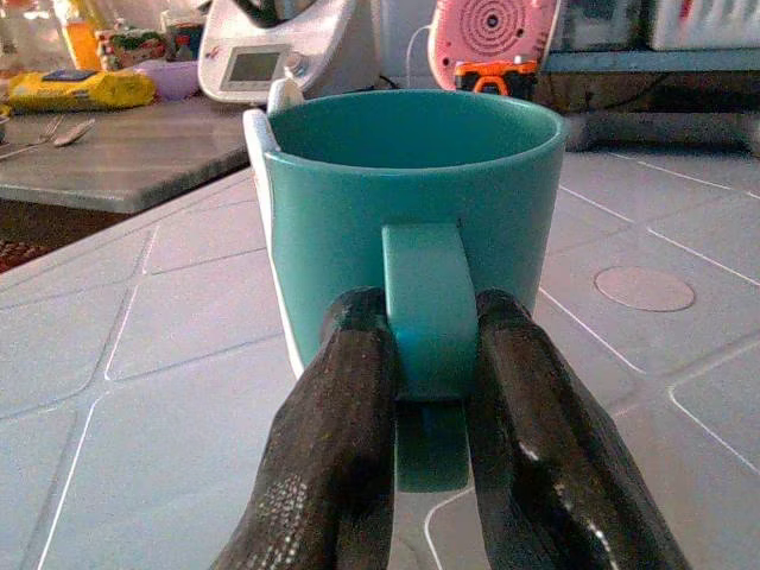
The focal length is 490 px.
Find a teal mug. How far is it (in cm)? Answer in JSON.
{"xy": [416, 195], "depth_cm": 9.3}
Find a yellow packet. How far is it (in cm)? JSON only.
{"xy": [75, 89], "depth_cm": 87.0}
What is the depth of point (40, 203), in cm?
49.2
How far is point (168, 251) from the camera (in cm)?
32.7
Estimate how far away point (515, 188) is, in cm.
10.2
